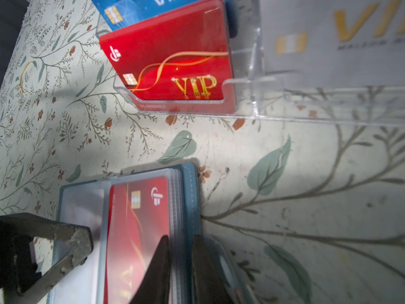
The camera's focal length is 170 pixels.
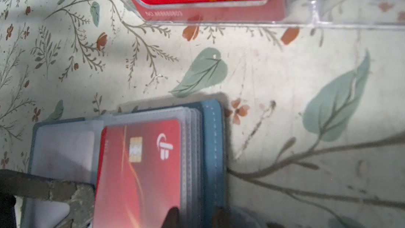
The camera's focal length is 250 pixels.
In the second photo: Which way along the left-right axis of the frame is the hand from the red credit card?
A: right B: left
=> A
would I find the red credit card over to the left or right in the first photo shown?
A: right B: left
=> B
